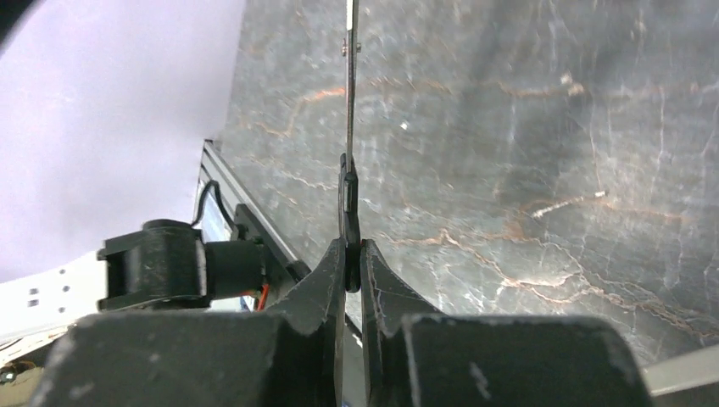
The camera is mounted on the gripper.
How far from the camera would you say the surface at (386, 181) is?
about 10.6 inches
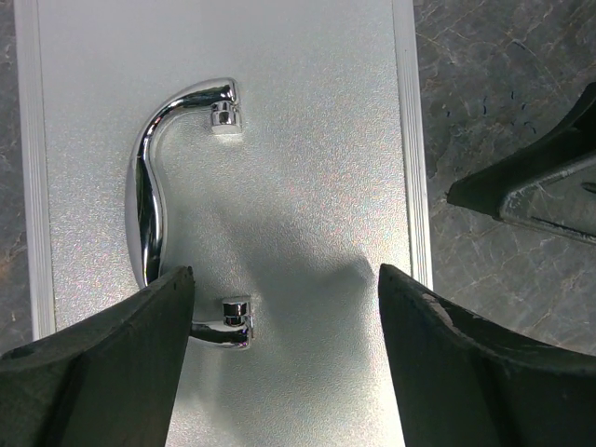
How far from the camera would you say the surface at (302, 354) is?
about 6.2 inches
